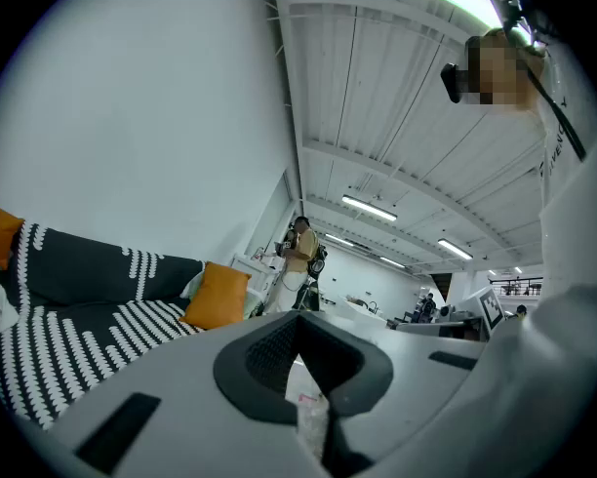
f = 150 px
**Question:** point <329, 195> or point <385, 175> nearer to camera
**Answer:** point <385, 175>

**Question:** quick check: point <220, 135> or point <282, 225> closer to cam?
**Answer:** point <220, 135>

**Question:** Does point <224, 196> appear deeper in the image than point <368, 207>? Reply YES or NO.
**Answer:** NO

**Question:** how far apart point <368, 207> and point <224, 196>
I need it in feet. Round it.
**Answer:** approximately 8 feet

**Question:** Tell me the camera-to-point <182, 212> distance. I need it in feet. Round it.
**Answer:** approximately 3 feet

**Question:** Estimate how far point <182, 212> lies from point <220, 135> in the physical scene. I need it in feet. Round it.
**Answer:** approximately 2 feet

